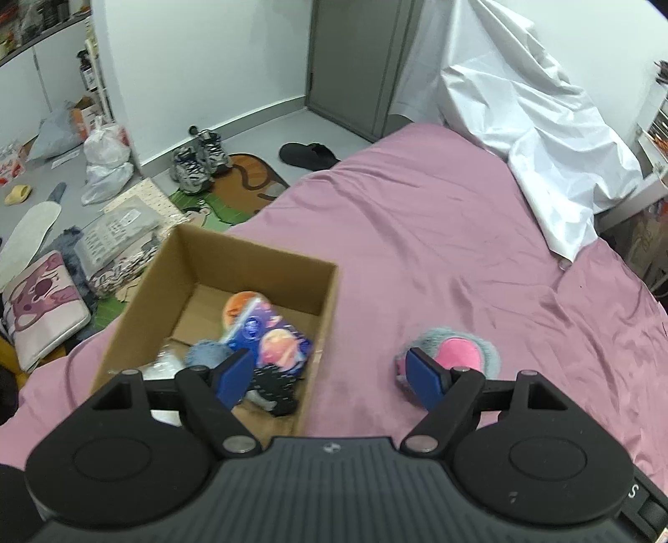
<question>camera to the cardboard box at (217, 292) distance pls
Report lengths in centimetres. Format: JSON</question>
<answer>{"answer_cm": 30.6}</answer>
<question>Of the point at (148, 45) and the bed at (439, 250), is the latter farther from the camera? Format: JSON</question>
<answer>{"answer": false}</answer>
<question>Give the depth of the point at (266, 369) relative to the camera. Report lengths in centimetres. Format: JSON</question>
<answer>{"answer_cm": 22.1}</answer>
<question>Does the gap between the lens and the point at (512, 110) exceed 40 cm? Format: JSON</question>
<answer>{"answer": true}</answer>
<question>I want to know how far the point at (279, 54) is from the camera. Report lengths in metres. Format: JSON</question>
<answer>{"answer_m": 1.098}</answer>
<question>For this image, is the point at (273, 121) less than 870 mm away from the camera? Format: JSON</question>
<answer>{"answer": false}</answer>
